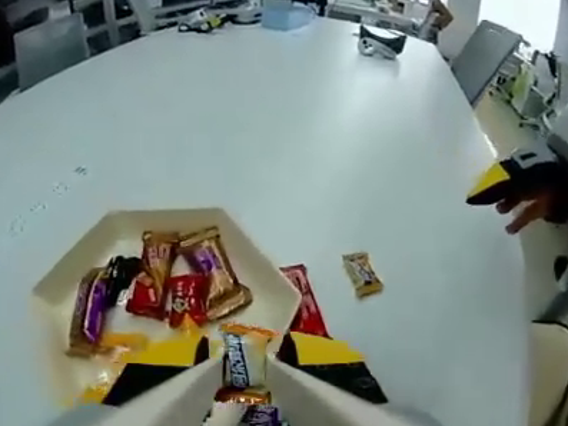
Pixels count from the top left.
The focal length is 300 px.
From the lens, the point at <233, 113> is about 48 centimetres away.
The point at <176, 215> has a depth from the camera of 27 centimetres.
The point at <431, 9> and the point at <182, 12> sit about 276 centimetres from each other.
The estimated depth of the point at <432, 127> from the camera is 52 centimetres.
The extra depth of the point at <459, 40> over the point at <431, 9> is 117 centimetres.
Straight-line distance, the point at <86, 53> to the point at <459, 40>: 506 centimetres.
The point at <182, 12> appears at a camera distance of 253 centimetres.
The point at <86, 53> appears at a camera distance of 122 centimetres.
